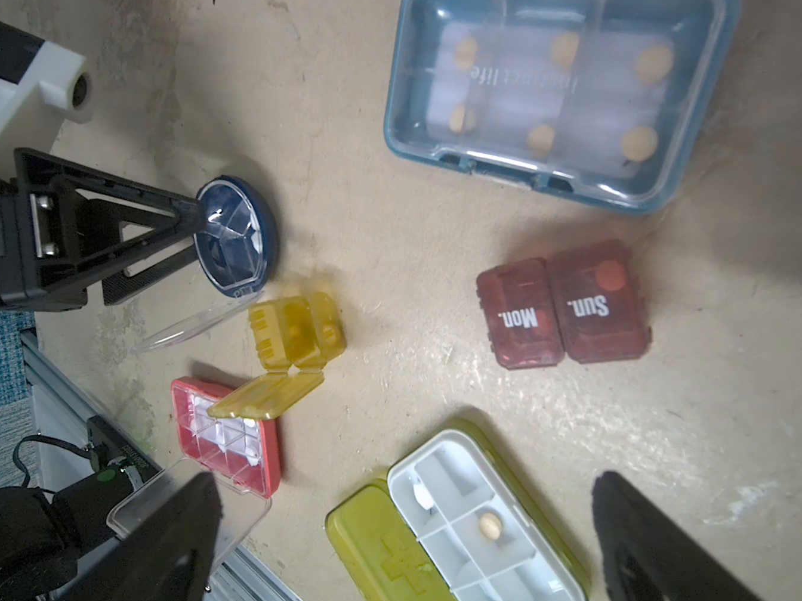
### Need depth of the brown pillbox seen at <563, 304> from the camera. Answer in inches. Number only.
5.9

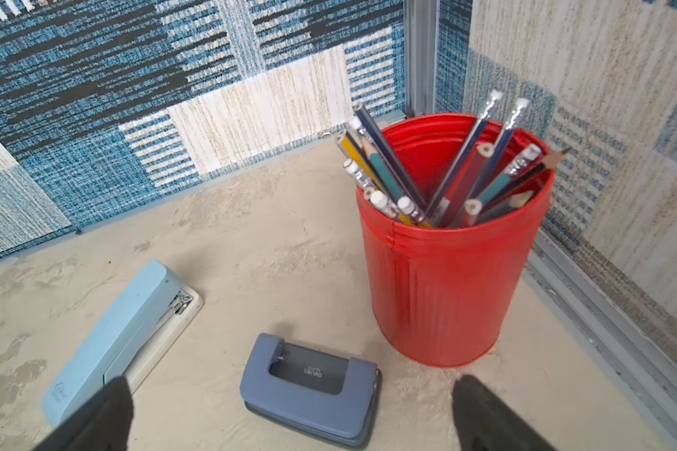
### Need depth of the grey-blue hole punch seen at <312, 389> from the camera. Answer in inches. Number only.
10.9

